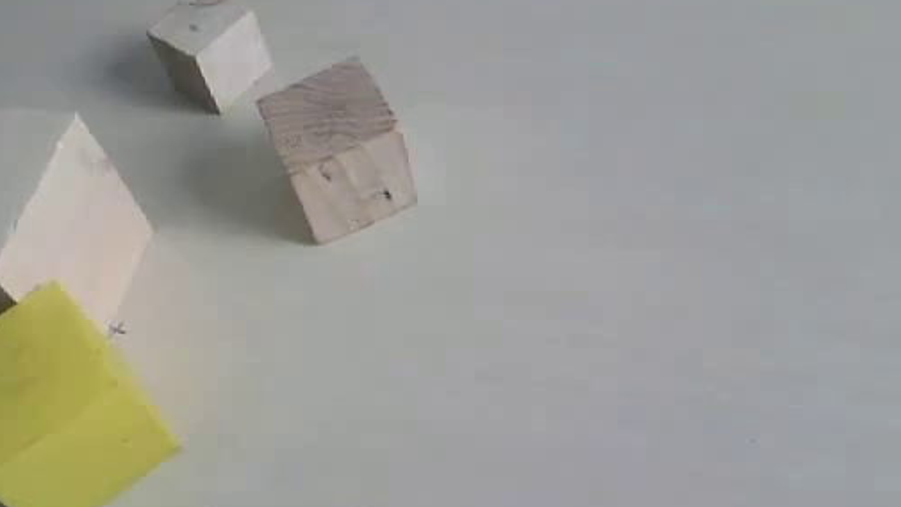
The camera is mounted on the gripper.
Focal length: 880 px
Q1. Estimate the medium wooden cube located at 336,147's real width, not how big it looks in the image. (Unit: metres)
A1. 0.049 m

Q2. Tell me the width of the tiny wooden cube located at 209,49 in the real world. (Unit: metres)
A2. 0.055 m

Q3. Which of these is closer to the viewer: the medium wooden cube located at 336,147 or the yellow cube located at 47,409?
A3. The yellow cube

